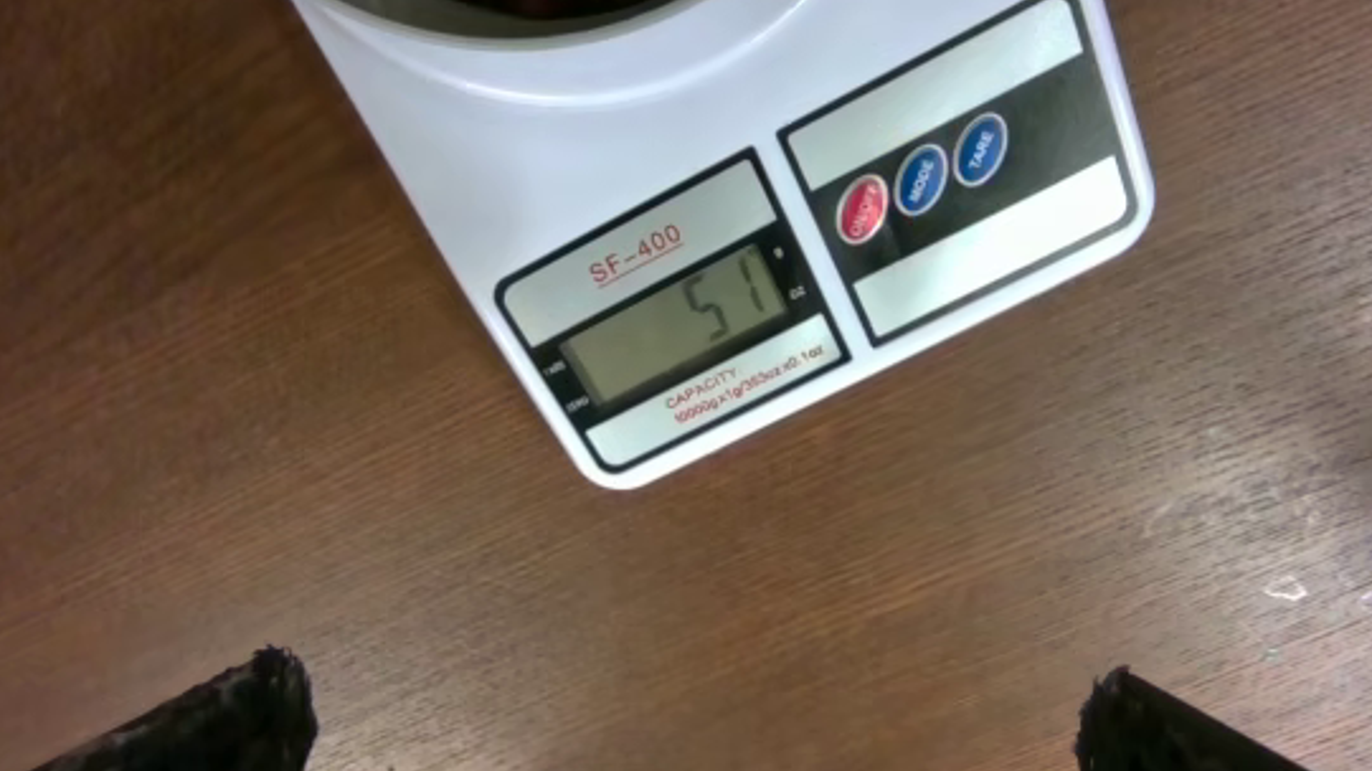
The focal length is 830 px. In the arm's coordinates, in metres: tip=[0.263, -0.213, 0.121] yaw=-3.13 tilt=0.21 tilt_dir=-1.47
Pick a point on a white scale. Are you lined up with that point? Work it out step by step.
White scale: pixel (751, 181)
Spot straight below the gripper: (716, 442)
Error right in the image ≈ 0.008 m
Error up in the image ≈ 0.063 m
Image right, in the arm's axes = (cos(yaw), sin(yaw)) = (cos(-3.13), sin(-3.13)) = (-1.000, -0.012)
Image up, in the arm's axes = (-sin(yaw), cos(yaw)) = (0.012, -1.000)
Move = error right × image right + error up × image up = 0.008 × (-1.000, -0.012) + 0.063 × (0.012, -1.000) = (-0.007, -0.063) m
Target = tip + move = (0.263, -0.213) + (-0.007, -0.063) = (0.256, -0.276) m
Distance to move = √((-0.007)² + (-0.063)²) = 0.063 m
Lined up (within 0.02 m)? 0.063 ≥ 0.02, so no
